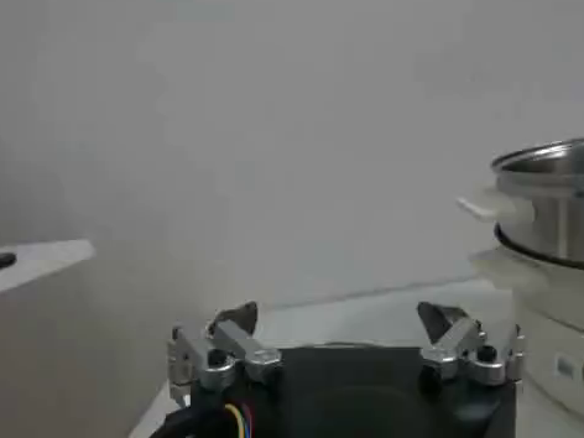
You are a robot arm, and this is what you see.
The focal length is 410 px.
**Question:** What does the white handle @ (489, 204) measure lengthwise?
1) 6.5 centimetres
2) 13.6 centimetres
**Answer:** 1

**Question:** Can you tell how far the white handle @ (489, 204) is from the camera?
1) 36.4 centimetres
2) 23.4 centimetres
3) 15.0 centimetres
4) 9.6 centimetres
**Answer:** 1

